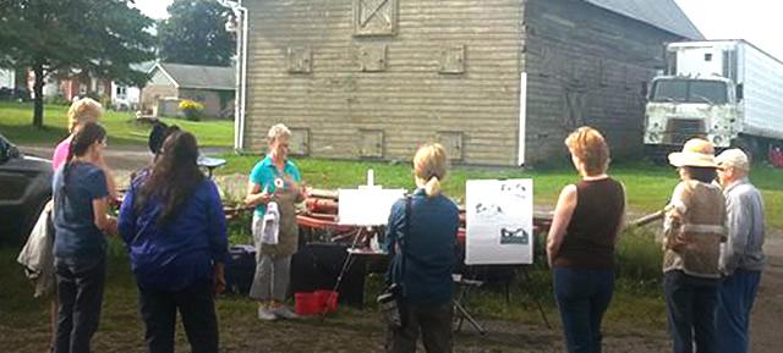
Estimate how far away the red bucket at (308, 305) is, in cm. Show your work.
Edges: (294, 302), (318, 302)
True span ~ 21.4 cm
Span in pixels = 318 - 294 = 24 px
Focal length ~ 1000 px
Depth = focal length * true span / span in pixels = 1000 * 21.4 / 24 = 891.7 cm
